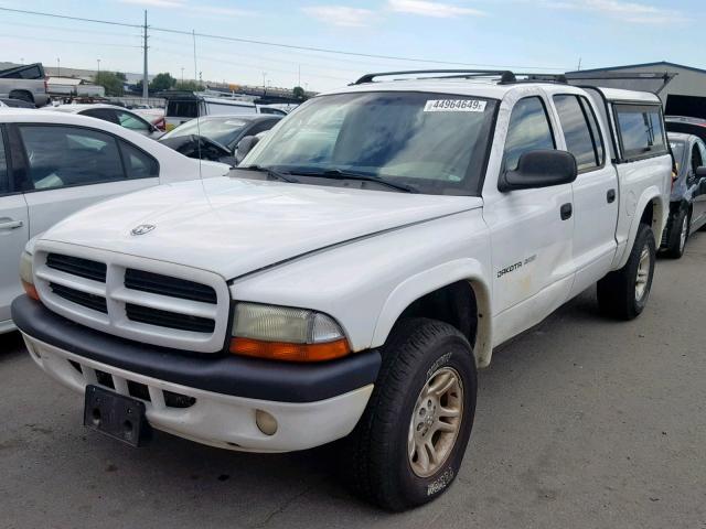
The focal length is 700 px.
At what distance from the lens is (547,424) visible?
388cm

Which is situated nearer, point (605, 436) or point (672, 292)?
point (605, 436)

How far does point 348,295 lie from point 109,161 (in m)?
3.35

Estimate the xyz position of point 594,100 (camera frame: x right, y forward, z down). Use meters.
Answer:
(1.70, 4.96, -1.16)

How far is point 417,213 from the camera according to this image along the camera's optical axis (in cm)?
305

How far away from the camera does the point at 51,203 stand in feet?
15.2

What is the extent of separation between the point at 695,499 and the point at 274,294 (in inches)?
86.4

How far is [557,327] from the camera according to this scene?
18.7 ft

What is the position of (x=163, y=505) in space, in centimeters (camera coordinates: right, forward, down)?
(-80, 298, 102)

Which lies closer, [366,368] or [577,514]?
[366,368]

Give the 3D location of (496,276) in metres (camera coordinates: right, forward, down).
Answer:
(0.69, 3.38, 0.06)

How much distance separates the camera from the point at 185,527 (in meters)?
2.83

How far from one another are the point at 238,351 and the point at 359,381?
44 centimetres

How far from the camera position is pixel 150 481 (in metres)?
3.17

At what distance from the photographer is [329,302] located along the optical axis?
7.84 ft

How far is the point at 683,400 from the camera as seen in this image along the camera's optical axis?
14.1 ft

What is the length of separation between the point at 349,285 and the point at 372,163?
1.32 metres

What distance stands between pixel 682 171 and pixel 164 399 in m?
7.98

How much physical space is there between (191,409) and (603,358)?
3426 mm

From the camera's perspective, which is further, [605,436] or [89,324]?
[605,436]

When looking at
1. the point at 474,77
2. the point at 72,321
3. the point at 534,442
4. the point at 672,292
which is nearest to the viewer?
the point at 72,321

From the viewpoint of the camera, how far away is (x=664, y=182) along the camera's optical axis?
5945mm

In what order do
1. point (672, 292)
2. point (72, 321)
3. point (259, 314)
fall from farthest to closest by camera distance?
point (672, 292) > point (72, 321) > point (259, 314)
